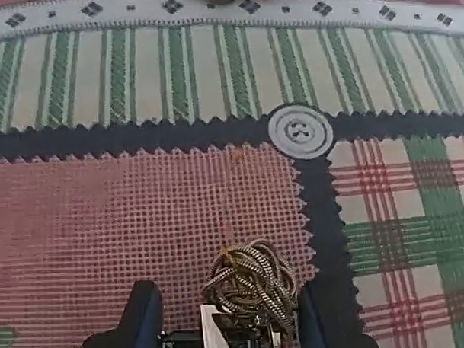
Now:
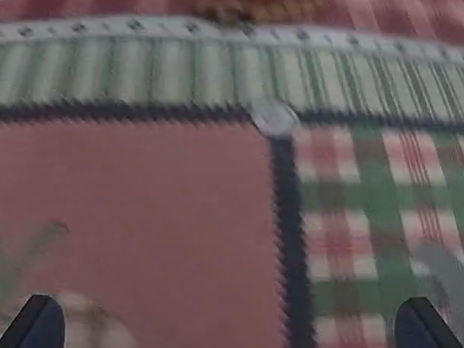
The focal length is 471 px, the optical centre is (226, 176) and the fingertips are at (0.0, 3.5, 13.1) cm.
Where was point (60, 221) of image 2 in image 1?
[7, 321]
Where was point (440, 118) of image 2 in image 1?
out of view
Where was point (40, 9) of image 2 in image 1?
out of view
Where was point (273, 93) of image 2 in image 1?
[295, 94]
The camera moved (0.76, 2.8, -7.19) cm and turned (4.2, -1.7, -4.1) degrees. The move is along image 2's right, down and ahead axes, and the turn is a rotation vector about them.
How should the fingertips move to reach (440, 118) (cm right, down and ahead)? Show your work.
Same point in image 1: out of view, so can't triangulate
Depth by eye ≈ 25.1 cm
Right of the camera ≈ 12.4 cm
Down from the camera ≈ -3.4 cm
Offset = (right, down, depth) - fingertips = (12.4, -3.4, 25.1) - (0.0, 3.5, 13.1) = (12.4, -6.9, 12.0) cm
If I closed now, would that point be between the fingertips? no
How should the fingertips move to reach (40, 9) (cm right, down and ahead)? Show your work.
Same point in image 1: out of view, so can't triangulate
Depth by eye ≈ 26.2 cm
Right of the camera ≈ -11.5 cm
Down from the camera ≈ -10.3 cm
Offset = (right, down, depth) - fingertips = (-11.5, -10.3, 26.2) - (0.0, 3.5, 13.1) = (-11.5, -13.8, 13.1) cm
If I closed now, would that point be between the fingertips? no
